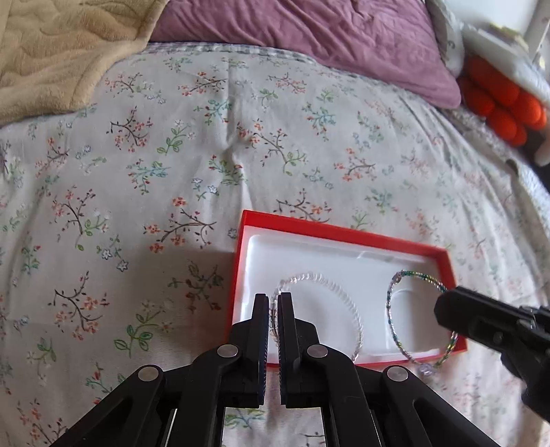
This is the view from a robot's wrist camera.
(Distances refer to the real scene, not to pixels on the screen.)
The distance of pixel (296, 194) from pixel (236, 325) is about 6.8 inches.
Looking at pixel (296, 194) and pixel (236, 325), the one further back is pixel (296, 194).
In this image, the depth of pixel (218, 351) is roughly 3.0 inches.
